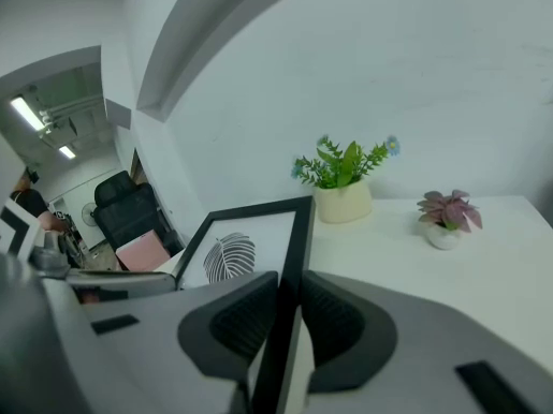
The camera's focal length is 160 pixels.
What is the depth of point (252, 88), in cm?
44.2
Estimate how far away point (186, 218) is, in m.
1.008
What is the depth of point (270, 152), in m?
0.514
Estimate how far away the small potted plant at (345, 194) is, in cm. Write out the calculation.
Actual size ≈ 14.8 cm
Opposite edges: (345, 149), (345, 221)
Size in pixels = 221 − 149 = 72 px
Distance = focal length × actual size / size in pixels = 160 × 14.8 / 72 = 32.9 cm
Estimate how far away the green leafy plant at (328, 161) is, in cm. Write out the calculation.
Actual size ≈ 18.6 cm
Opposite edges: (295, 161), (381, 161)
Size in pixels = 381 − 295 = 86 px
Distance = focal length × actual size / size in pixels = 160 × 18.6 / 86 = 34.6 cm
